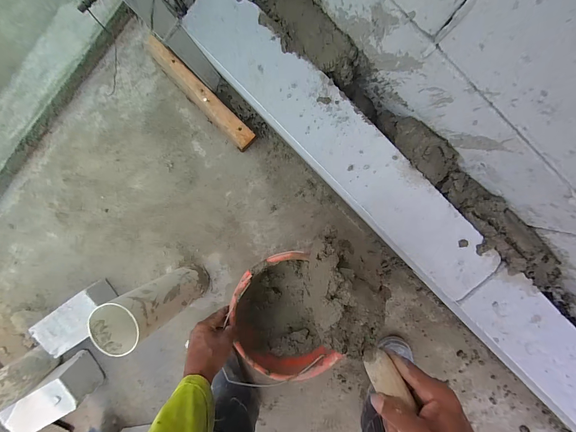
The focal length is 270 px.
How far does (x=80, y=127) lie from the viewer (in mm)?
676

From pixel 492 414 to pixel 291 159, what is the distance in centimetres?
77.6

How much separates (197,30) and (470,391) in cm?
93.2

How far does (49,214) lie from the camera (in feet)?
2.346

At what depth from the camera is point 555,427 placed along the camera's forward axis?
634 millimetres

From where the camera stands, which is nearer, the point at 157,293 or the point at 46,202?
the point at 157,293

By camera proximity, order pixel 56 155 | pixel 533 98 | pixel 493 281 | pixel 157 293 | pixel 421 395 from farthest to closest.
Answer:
pixel 56 155, pixel 157 293, pixel 493 281, pixel 421 395, pixel 533 98

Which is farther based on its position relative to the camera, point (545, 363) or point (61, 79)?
point (61, 79)

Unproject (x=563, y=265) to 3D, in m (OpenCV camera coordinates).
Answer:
(0.409, 0.073, 0.409)

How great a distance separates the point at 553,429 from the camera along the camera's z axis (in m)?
0.636

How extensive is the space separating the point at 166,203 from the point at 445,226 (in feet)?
1.959

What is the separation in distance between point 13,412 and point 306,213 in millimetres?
876

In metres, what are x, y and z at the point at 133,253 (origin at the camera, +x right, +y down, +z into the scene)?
(-0.401, 0.098, 0.713)

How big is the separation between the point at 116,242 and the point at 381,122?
690 millimetres

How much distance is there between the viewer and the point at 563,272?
430 millimetres

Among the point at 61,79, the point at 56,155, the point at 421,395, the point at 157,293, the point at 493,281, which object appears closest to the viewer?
the point at 421,395

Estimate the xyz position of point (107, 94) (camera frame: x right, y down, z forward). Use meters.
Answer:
(-0.438, -0.294, 0.665)

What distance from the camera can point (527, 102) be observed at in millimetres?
242

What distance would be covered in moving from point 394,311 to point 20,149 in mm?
999

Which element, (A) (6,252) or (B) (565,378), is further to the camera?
(A) (6,252)

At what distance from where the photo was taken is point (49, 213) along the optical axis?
71.6 cm

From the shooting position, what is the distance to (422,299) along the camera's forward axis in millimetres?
648

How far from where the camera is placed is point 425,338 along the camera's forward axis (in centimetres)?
65.6
